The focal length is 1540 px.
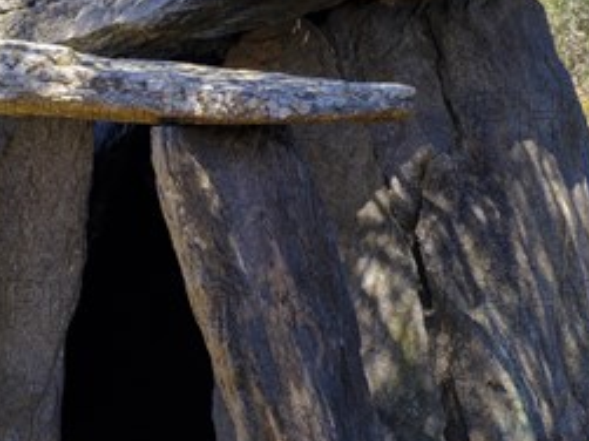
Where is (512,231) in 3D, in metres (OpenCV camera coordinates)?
(0.99, 0.05, 7.06)

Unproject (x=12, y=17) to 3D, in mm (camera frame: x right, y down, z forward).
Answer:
(-1194, -861, 6489)

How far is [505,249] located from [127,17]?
6.74 feet

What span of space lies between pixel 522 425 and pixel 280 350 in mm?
1590

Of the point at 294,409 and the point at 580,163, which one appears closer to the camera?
the point at 294,409

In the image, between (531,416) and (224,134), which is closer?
(224,134)

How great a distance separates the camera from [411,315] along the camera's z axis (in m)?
6.69

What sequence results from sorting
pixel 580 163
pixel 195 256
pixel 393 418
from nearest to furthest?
pixel 195 256, pixel 393 418, pixel 580 163

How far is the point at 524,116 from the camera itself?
7381 millimetres

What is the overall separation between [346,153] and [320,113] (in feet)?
4.02

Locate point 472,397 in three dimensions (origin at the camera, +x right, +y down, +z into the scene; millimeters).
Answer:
(766, 761, 6701)

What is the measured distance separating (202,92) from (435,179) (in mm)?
1864

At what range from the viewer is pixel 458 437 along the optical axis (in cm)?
666

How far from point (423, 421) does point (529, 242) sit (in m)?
1.05

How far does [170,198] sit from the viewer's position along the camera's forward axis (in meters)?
5.55

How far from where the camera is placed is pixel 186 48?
23.5 ft

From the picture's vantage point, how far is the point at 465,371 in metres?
6.72

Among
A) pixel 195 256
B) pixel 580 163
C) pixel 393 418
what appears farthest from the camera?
pixel 580 163

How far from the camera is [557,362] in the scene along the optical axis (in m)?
7.06

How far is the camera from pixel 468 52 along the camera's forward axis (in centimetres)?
737

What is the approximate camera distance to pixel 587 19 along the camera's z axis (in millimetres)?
17950

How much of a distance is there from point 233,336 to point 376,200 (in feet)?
4.91
